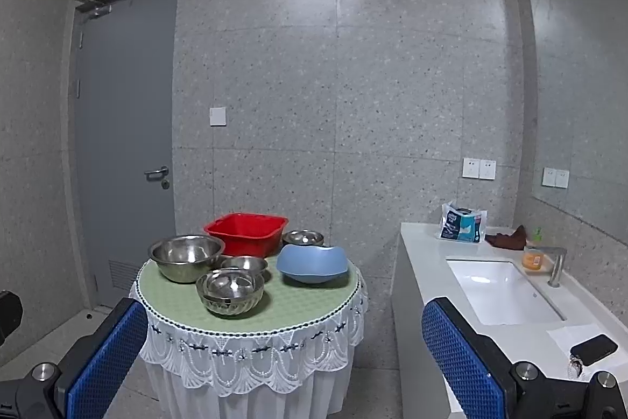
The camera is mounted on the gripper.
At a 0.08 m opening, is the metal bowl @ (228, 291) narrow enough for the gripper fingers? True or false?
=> false
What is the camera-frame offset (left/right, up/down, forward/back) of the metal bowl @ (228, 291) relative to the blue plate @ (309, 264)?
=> 0.164 m left, then 0.035 m down, then 0.156 m back
